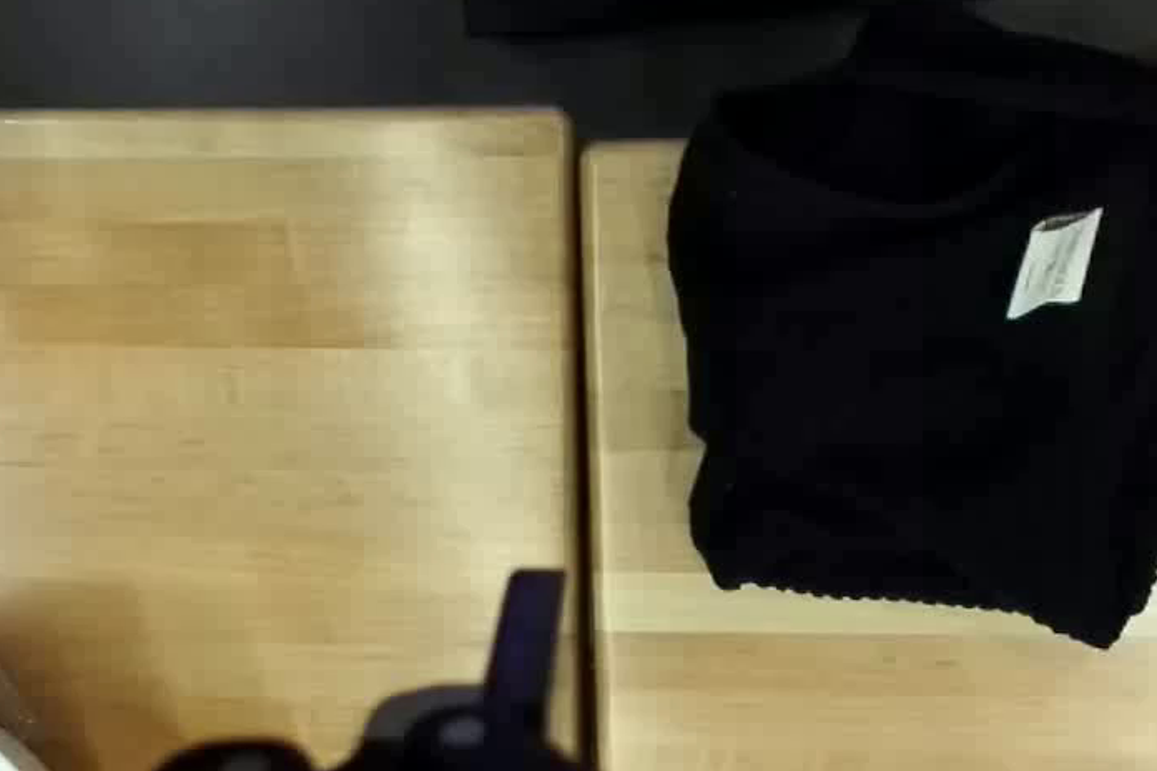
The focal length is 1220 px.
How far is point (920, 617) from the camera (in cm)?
51.6
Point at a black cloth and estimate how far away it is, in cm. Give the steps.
Location: (960, 449)
Opposite edges: (921, 600), (1054, 42)
Span in the image = sqrt((1054 - 921)^2 + (600 - 42)^2) = 574 px
True span: about 21.1 cm
Distance = focal length * true span / span in the image = 1220 * 21.1 / 574 = 44.8 cm
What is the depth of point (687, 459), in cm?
51.1
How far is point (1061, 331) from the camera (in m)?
0.440
